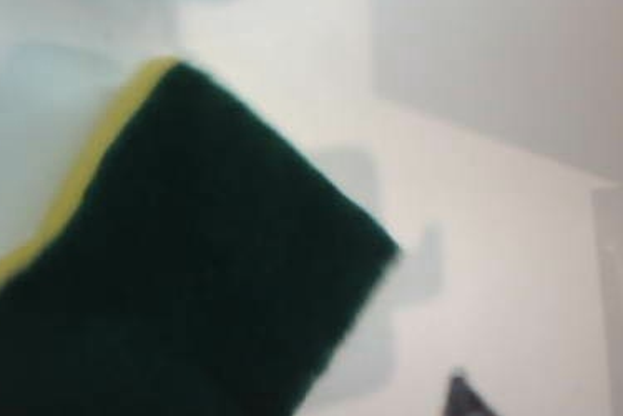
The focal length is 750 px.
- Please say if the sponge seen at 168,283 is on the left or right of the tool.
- From what I can see, left.
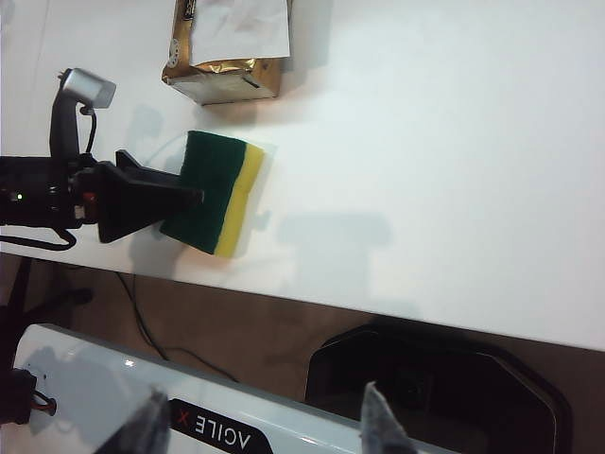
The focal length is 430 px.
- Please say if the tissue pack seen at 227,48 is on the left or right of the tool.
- From what I can see, left.
